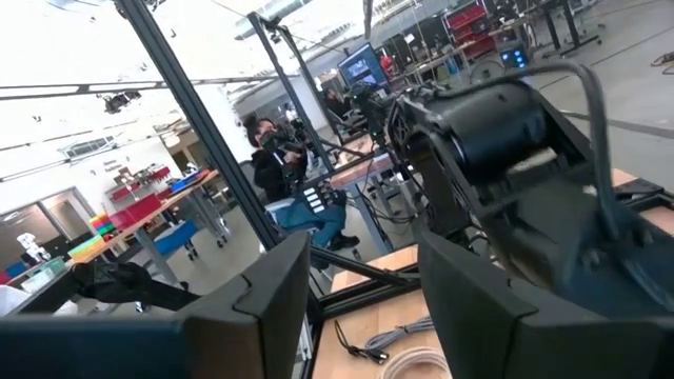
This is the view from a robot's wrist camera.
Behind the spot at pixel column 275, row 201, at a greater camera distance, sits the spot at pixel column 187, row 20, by 1.61 metres.
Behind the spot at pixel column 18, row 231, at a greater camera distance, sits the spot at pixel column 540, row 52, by 0.95 metres.
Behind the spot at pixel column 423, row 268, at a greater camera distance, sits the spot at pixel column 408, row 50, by 4.73 metres.
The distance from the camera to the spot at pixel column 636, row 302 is 0.16 metres.
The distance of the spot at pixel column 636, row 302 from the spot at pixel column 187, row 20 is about 4.86 metres.
